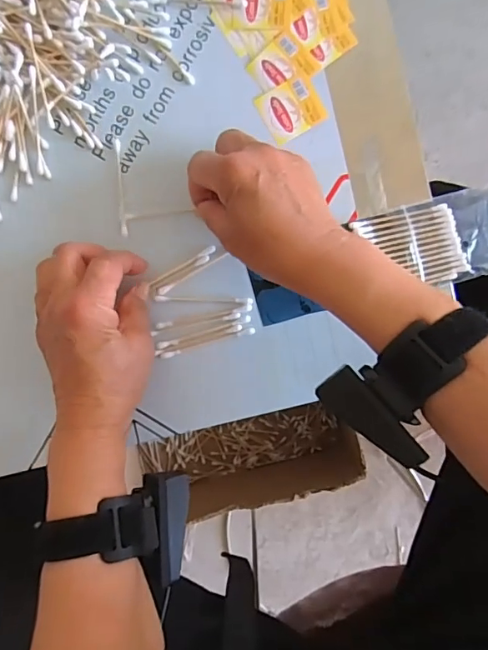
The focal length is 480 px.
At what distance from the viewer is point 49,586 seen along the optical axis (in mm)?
274

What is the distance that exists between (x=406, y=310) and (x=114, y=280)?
0.589ft

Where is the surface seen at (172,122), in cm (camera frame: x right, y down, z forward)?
(-5.4, -15.2, 36.0)

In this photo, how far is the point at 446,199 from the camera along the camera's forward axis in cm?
35.8

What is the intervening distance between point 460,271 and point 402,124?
117 mm

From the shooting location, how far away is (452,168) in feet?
2.70

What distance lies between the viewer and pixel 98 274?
0.995 ft

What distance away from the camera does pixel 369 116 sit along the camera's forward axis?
0.35 metres

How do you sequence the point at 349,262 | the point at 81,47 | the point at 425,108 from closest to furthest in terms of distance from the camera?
1. the point at 349,262
2. the point at 81,47
3. the point at 425,108

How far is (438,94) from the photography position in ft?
2.65

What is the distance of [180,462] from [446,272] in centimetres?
58.4

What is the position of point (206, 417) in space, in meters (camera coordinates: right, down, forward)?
(-0.028, 0.070, 0.364)

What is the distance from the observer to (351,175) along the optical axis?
361mm

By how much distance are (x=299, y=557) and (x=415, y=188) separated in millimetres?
685

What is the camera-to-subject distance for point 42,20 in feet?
1.10

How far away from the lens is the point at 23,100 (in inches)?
13.58

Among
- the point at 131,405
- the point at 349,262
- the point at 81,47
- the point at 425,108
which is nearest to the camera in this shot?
the point at 349,262

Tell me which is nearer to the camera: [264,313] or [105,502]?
[105,502]

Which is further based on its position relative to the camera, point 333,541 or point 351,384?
point 333,541

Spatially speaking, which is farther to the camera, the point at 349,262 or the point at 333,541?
the point at 333,541

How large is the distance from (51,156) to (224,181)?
15.4cm

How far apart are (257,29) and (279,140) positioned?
0.272 ft

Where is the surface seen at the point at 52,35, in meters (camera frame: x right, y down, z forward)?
(-0.136, -0.206, 0.339)
